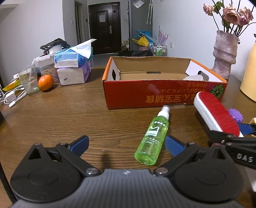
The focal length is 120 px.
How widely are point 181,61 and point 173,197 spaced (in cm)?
48.3

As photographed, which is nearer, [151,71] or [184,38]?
[151,71]

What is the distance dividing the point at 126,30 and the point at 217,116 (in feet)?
15.15

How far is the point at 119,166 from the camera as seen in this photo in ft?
0.52

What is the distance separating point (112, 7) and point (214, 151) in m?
4.84

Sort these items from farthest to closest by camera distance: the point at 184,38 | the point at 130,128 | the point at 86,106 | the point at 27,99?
the point at 184,38 → the point at 27,99 → the point at 86,106 → the point at 130,128

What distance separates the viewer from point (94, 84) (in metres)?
0.38

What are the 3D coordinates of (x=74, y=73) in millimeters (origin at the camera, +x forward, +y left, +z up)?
(364, 179, 113)

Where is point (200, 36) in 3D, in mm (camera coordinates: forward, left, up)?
(869, -725, 697)

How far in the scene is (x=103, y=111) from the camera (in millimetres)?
265

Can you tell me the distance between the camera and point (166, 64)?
0.43 m

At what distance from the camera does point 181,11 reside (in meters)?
1.05

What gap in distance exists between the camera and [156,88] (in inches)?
9.37

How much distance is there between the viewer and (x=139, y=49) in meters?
2.46

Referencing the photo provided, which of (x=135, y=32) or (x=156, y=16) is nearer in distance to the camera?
(x=156, y=16)

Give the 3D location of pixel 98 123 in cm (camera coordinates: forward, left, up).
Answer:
(23.5, 5.9, -3.4)

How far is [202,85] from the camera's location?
0.24 metres

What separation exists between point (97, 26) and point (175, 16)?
3426mm

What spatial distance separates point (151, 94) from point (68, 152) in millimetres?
203

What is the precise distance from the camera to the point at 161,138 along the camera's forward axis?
0.552 feet

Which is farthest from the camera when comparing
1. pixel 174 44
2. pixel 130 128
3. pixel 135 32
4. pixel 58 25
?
pixel 135 32

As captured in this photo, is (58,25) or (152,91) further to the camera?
(58,25)

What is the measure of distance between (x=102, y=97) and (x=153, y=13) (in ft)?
9.26
